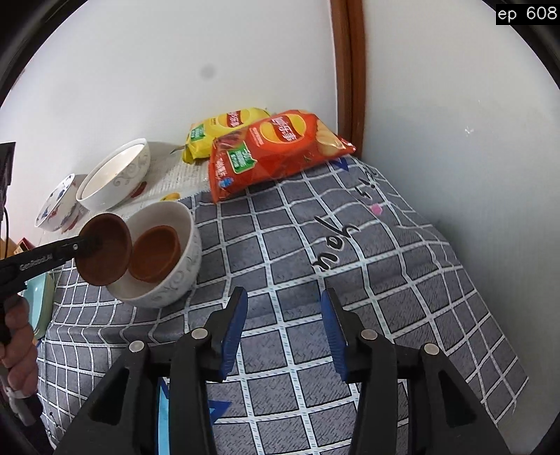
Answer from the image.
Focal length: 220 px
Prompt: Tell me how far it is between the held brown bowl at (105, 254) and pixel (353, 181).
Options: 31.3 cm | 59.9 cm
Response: 31.3 cm

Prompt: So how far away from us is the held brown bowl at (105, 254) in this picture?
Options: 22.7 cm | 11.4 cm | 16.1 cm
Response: 16.1 cm

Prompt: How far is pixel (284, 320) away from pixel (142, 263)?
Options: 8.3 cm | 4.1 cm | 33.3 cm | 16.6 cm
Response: 16.6 cm

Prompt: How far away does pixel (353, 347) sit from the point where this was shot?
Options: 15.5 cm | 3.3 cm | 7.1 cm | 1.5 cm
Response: 7.1 cm

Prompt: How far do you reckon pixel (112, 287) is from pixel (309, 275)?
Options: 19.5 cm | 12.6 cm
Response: 19.5 cm

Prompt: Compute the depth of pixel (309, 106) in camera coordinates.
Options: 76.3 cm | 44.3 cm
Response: 44.3 cm

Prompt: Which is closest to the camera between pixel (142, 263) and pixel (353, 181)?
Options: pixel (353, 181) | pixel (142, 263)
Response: pixel (142, 263)

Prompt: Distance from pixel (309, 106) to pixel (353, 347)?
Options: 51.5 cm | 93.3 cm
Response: 51.5 cm

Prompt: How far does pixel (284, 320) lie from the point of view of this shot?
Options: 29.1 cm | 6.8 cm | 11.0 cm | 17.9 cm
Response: 17.9 cm

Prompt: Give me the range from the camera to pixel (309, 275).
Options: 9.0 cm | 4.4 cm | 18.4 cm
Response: 18.4 cm

